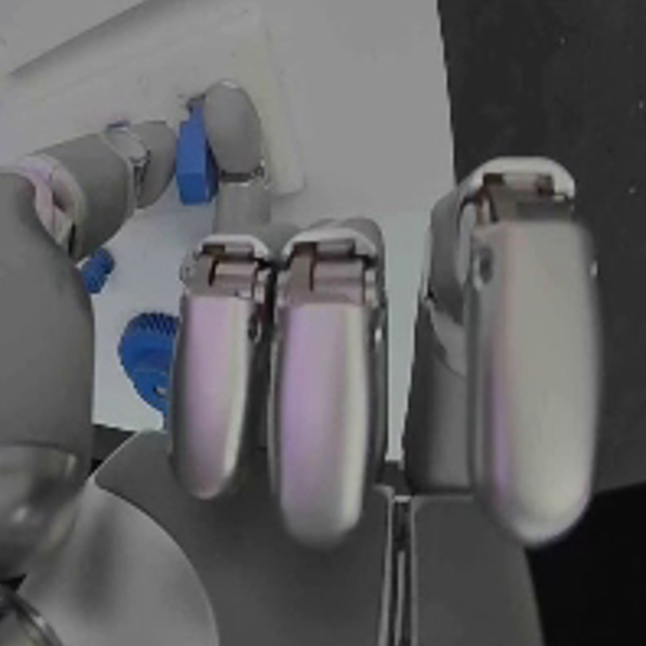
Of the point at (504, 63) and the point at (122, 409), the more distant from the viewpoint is the point at (122, 409).
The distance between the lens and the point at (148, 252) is 19 centimeters.
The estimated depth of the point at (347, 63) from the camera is 13 centimeters.
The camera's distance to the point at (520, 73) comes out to 13 centimeters.
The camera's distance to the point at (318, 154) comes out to 15 centimeters.
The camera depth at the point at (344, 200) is 16 centimeters.
